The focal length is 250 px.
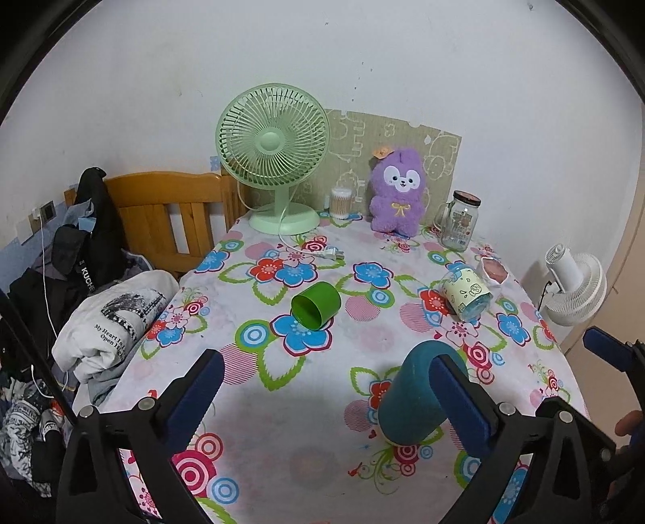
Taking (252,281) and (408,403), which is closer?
(408,403)

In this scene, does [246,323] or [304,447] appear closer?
[304,447]

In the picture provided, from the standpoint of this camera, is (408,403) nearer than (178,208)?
Yes

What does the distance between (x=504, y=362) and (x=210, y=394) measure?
38.6 cm

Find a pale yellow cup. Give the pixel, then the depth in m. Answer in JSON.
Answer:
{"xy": [468, 294], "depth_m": 0.333}

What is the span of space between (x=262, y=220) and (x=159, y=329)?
0.348 meters

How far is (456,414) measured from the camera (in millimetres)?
78

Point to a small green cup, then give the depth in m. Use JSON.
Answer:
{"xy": [317, 304], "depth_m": 0.303}

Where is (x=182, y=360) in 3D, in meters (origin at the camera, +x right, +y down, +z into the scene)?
(-0.179, 0.100, 0.264)

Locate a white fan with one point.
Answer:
(573, 282)

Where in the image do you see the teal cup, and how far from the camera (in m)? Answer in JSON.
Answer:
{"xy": [419, 393], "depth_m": 0.156}

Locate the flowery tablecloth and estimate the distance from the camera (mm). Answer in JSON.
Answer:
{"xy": [250, 407], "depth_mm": 231}

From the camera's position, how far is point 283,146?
0.392 meters

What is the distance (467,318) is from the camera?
34.9 cm

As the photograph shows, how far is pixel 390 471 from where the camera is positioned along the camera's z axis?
0.596 feet

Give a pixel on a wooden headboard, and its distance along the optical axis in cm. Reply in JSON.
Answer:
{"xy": [169, 210], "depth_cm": 68.4}

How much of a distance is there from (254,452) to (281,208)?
0.506 m

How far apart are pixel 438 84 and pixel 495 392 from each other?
0.682 meters

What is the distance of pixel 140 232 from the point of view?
711 mm

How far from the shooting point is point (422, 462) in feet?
0.613

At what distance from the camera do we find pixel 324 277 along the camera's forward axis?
16.79 inches

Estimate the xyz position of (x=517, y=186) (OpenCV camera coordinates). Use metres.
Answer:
(0.595, -0.294, 0.556)

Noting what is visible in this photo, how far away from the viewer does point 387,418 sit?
7.79 inches
